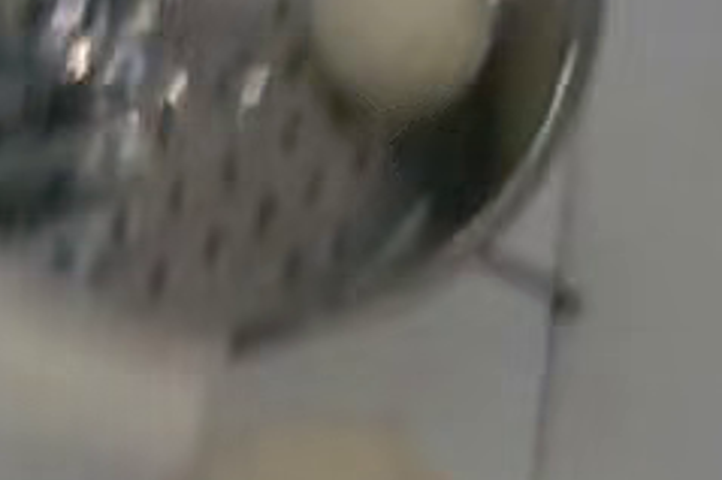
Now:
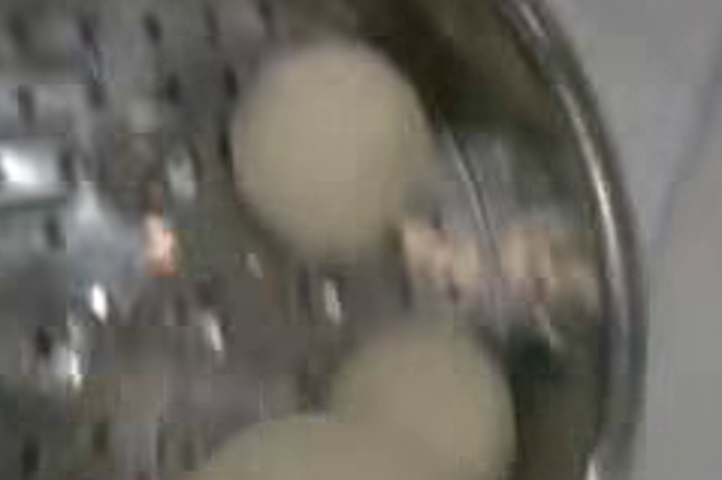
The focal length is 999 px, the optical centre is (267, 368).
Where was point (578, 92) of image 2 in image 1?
out of view
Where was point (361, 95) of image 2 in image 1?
out of view
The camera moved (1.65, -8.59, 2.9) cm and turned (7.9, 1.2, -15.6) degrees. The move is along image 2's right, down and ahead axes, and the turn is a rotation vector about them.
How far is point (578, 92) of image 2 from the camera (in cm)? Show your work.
In image 1: out of view, so can't triangulate
Estimated depth ≈ 35.4 cm
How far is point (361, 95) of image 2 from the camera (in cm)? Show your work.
In image 1: out of view, so can't triangulate
Estimated depth ≈ 33.9 cm
